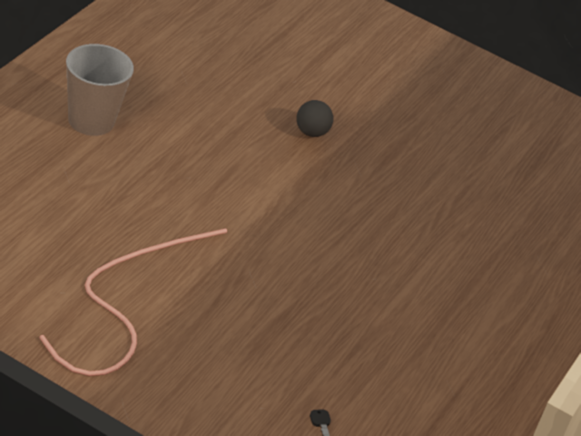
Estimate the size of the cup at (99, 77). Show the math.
Real size ~ 9.9 cm
Endpoints: (99, 44), (99, 134)
Size in the image = 134 - 44 = 90 px
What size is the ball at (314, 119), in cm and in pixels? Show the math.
Real size ~ 4.1 cm
Endpoints: (314, 100), (314, 136)
Size in the image = 136 - 100 = 36 px
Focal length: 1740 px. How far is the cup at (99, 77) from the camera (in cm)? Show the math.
Distance = focal length * real size / size in the image = 1740 * 9.9 / 90 = 191.4 cm
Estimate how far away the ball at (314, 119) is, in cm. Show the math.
Distance = focal length * real size / size in the image = 1740 * 4.1 / 36 = 198.2 cm
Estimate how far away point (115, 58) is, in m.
1.920
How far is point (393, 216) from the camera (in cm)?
192.4
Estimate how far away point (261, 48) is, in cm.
210.9
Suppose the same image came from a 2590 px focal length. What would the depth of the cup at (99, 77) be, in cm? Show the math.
Distance = focal length * real size / size in the image = 2590 * 9.9 / 90 = 284.9 cm
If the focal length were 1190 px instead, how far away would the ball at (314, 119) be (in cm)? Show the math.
Distance = focal length * real size / size in the image = 1190 * 4.1 / 36 = 135.5 cm
